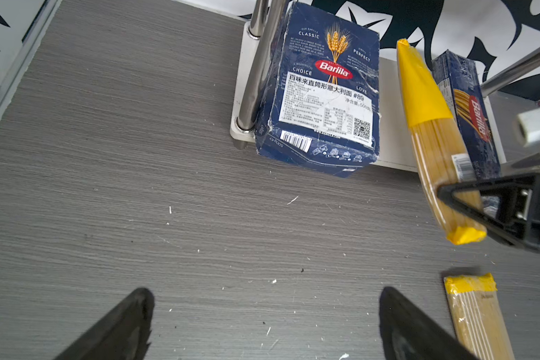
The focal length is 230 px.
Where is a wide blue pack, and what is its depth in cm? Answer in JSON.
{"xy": [321, 91], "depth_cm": 28.9}
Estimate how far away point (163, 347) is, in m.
0.284
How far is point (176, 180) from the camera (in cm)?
35.2
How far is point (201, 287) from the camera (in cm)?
31.4
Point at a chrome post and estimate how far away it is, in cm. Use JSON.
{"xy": [259, 59], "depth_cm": 21.1}
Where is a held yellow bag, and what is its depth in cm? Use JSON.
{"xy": [438, 142], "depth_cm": 29.9}
